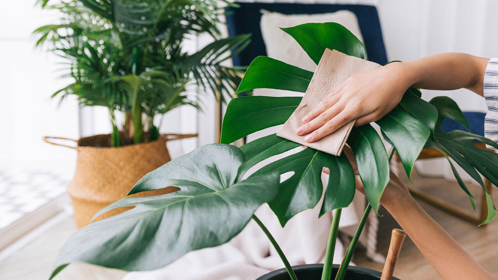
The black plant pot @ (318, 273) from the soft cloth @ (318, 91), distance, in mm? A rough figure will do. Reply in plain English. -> roughly 281 millimeters
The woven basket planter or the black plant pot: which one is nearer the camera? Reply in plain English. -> The black plant pot sits closer.
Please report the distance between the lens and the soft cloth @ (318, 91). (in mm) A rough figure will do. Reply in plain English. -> The camera is 734 millimeters from the soft cloth @ (318, 91).
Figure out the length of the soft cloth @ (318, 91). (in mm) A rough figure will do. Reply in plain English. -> Around 149 millimeters long.
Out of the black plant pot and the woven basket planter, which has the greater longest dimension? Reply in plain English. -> bigger is the woven basket planter
